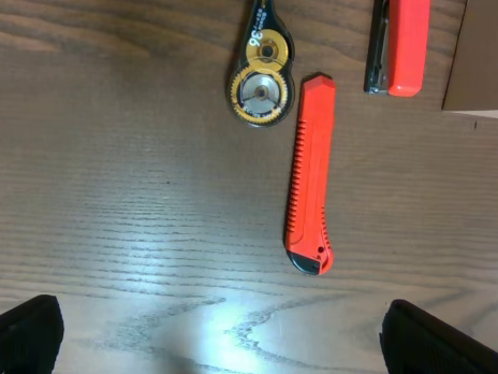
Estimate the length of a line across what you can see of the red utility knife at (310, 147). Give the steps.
Physical span ≈ 14.5 cm
Edge pixels: (309, 273), (311, 79)
Span in the image = √((311 - 309)² + (273 - 79)²) = 194 px
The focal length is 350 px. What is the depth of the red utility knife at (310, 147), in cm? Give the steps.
Distance from the camera = focal length × physical span / span in the image = 350 × 14.5 / 194 = 26.2 cm
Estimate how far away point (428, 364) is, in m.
0.075
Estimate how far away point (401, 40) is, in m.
0.217
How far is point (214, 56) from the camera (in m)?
0.244
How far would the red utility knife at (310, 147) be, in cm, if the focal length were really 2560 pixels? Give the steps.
Distance from the camera = focal length × physical span / span in the image = 2560 × 14.5 / 194 = 191.3 cm
